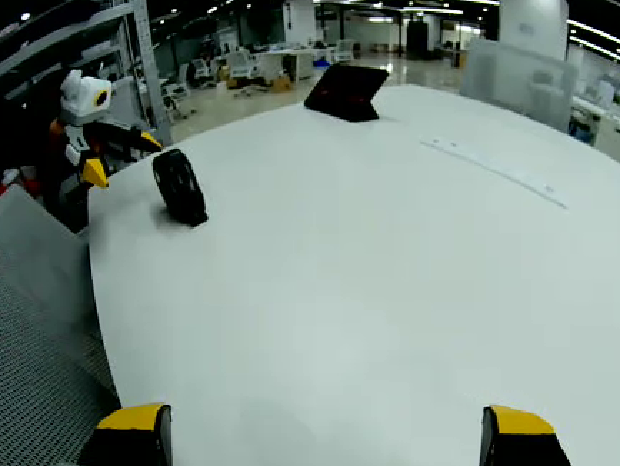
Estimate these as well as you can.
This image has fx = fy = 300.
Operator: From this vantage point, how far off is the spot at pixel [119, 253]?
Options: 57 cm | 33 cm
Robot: 33 cm
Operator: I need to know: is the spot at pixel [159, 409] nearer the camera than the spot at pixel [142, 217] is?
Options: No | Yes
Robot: Yes
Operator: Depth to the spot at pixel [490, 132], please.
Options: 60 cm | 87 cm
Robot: 60 cm
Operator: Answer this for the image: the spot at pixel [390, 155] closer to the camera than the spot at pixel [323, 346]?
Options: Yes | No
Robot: No
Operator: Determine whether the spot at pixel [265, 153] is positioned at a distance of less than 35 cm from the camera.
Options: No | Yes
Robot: No
